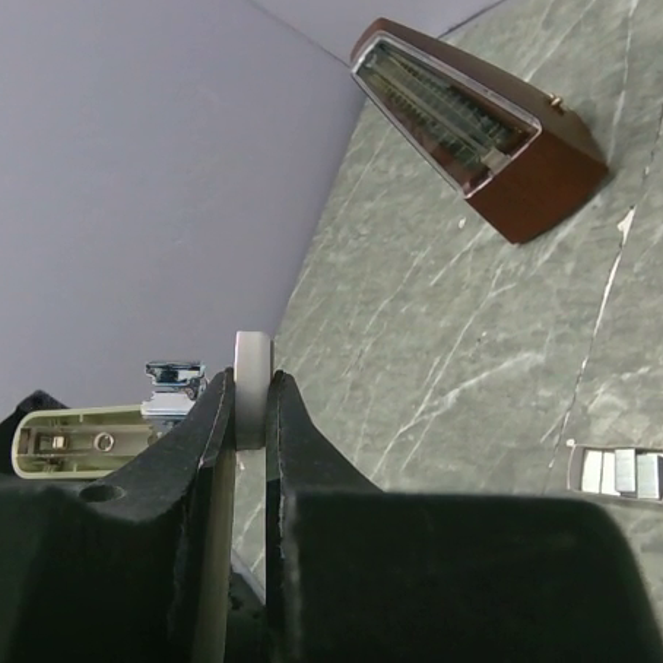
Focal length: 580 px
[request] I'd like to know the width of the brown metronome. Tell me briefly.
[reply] 3.8 in, roughly.
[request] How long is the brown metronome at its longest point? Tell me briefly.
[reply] I'd put the brown metronome at 8.2 in.
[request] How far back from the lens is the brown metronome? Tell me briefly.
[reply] The camera is 16.8 in from the brown metronome.
